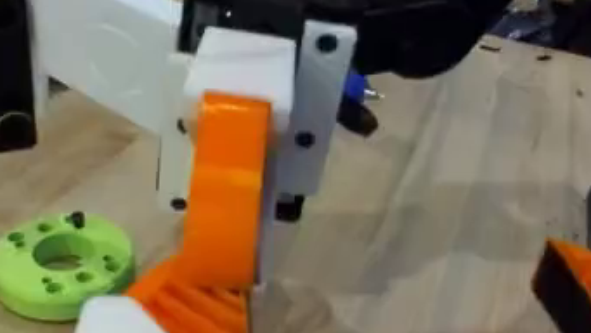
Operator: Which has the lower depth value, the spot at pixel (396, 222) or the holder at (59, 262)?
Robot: holder at (59, 262)
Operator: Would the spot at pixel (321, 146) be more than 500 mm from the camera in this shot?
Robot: No.
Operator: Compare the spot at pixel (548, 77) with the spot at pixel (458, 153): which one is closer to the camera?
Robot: spot at pixel (458, 153)
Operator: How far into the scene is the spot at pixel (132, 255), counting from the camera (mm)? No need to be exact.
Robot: 397
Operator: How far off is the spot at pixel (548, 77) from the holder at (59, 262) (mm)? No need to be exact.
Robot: 659
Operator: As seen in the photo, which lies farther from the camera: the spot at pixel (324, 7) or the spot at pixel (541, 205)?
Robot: spot at pixel (541, 205)
